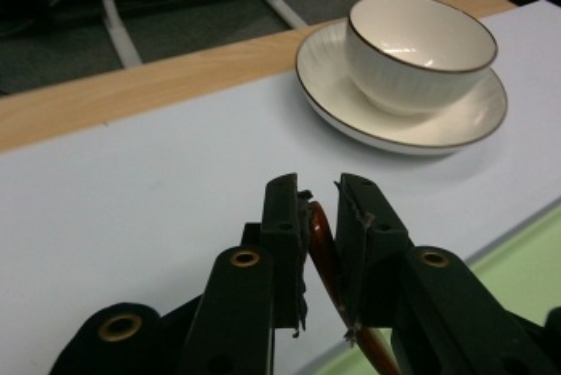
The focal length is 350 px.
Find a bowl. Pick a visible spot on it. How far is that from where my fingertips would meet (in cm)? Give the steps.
Where the fingertips would meet: at (316, 216), depth ≈ 11.4 cm
Bowl: at (420, 47), depth ≈ 30.8 cm
Ahead = object depth - fingertip depth = 30.8 - 11.4 = 19.4 cm
Right of the fingertips ≈ 10.9 cm
Down from the fingertips ≈ -13.7 cm
Straight-line distance = √(ahead² + right² + down²) = √(19.4² + 10.9² + (-13.7)²) = 26.1 cm
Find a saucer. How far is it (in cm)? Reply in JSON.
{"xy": [425, 134], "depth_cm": 29.1}
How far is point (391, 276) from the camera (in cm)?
8.0
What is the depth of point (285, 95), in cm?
31.7
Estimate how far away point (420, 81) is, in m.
0.24
